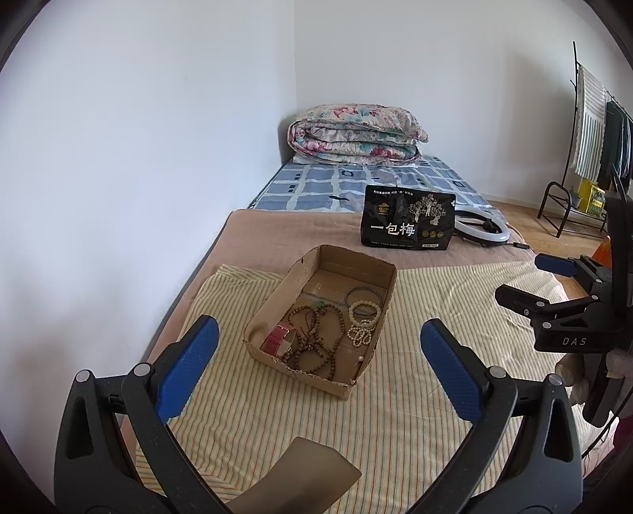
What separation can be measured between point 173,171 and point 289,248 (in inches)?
12.89

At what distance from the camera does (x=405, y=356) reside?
0.343 metres

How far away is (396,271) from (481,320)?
0.206 metres

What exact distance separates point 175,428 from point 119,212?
0.340 meters

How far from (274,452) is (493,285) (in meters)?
0.542

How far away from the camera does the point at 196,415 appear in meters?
0.258

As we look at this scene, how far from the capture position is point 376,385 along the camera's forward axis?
1.009ft

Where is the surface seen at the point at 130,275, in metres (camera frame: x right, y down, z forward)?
(-0.318, 0.044, 0.325)

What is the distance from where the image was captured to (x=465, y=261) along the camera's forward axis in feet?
1.760

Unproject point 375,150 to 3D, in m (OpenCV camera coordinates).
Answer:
(0.304, -0.520, 1.182)

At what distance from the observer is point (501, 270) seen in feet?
1.618

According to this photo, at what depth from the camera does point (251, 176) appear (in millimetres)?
856

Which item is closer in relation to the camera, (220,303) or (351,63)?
(220,303)

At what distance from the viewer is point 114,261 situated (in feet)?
0.941

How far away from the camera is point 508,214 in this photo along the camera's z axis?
1.492 meters

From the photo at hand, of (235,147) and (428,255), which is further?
(235,147)

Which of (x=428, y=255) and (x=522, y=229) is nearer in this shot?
(x=428, y=255)
